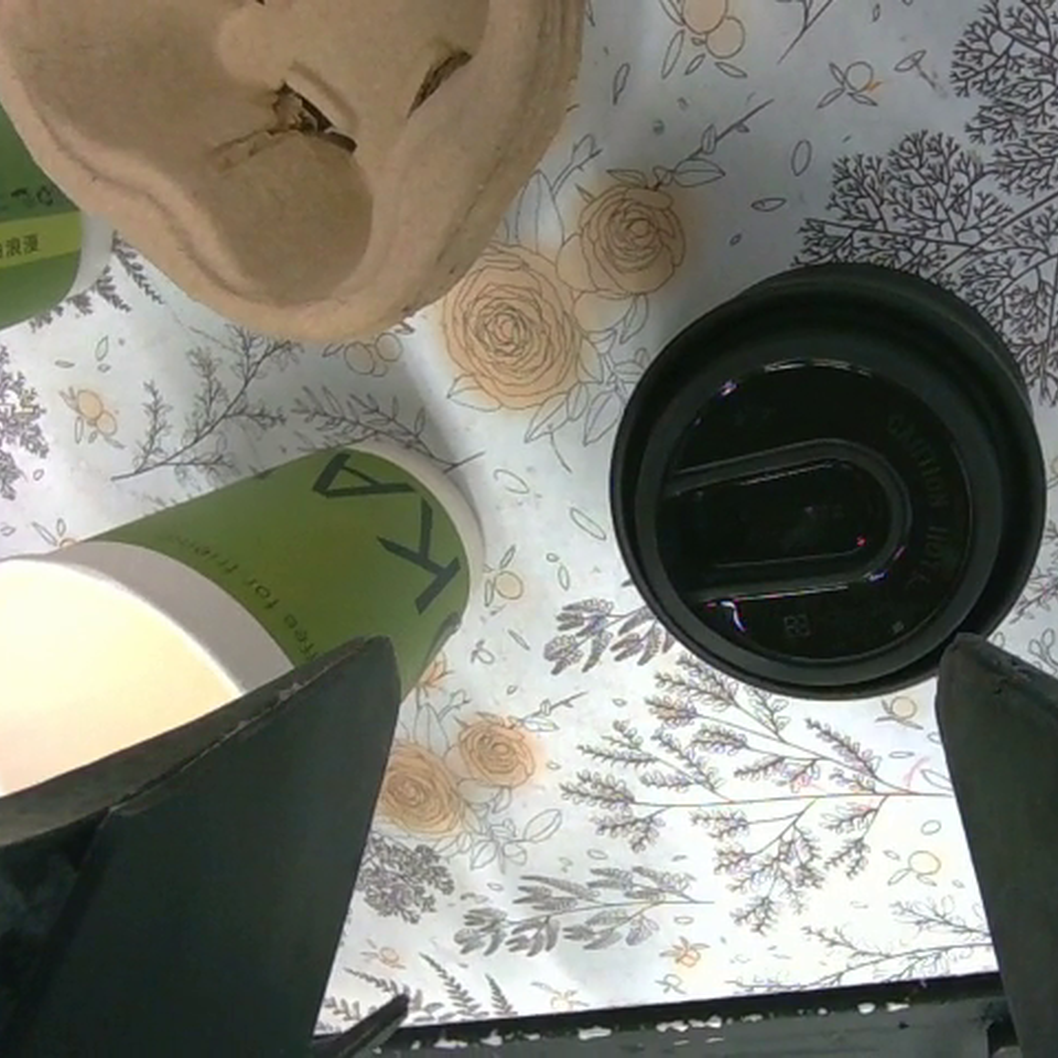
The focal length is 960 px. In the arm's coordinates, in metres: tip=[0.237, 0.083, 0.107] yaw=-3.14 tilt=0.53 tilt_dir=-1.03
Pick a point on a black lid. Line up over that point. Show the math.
Black lid: pixel (832, 490)
Where the gripper would land: (738, 529)
Gap right in the picture ≈ 0.019 m
Gap up in the picture ≈ 0.010 m
Picture right, in the arm's axes = (cos(yaw), sin(yaw)) = (cos(-3.14), sin(-3.14)) = (-1.000, -0.002)
Picture up, in the arm's axes = (-sin(yaw), cos(yaw)) = (0.002, -1.000)
Move = gap right * picture right + gap up * picture up = 0.019 * (-1.000, -0.002) + 0.010 * (0.002, -1.000) = (-0.019, -0.010) m
Target = tip + move = (0.237, 0.083) + (-0.019, -0.010) = (0.218, 0.073) m
Distance to move = sqrt((-0.019)^2 + (-0.010)^2) = 0.021 m
Lined up before moving (within 0.02 m)? 0.021 >= 0.02, so no
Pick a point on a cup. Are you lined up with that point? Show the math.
Cup: pixel (104, 638)
Where the gripper would land: (738, 529)
Gap right in the picture ≈ -0.111 m
Gap up in the picture ≈ -0.013 m
Picture right, in the arm's axes = (cos(yaw), sin(yaw)) = (cos(-3.14), sin(-3.14)) = (-1.000, -0.002)
Picture up, in the arm's axes = (-sin(yaw), cos(yaw)) = (0.002, -1.000)
Move = gap right * picture right + gap up * picture up = -0.111 * (-1.000, -0.002) + (-0.013) * (0.002, -1.000) = (0.111, 0.013) m
Target = tip + move = (0.237, 0.083) + (0.111, 0.013) = (0.348, 0.096) m
Distance to move = sqrt(0.111^2 + 0.013^2) = 0.112 m
Lined up (within 0.02 m)? 0.112 >= 0.02, so no
